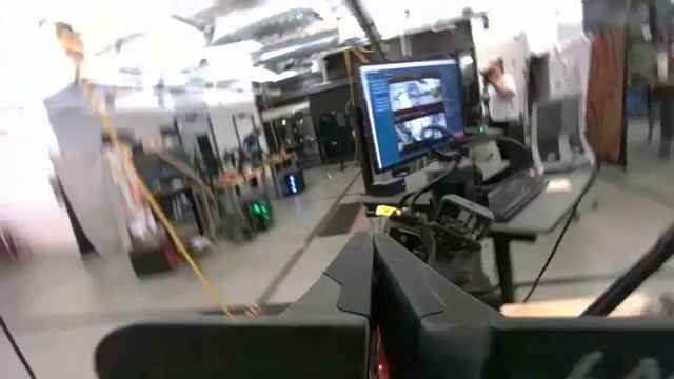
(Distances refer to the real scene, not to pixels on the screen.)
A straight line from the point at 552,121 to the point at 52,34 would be 5.45 m long.
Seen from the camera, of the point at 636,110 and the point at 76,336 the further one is the point at 636,110.
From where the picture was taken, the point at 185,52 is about 4.84 m away.
